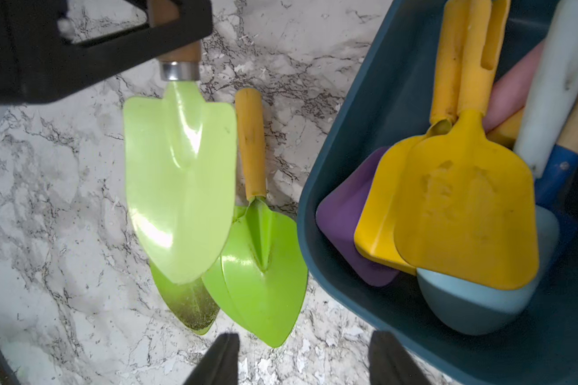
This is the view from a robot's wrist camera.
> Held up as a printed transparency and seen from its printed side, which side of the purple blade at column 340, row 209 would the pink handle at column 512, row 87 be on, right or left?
right
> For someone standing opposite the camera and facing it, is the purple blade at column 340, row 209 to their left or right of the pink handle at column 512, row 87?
right
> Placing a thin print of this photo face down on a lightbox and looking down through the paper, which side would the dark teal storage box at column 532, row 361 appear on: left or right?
left
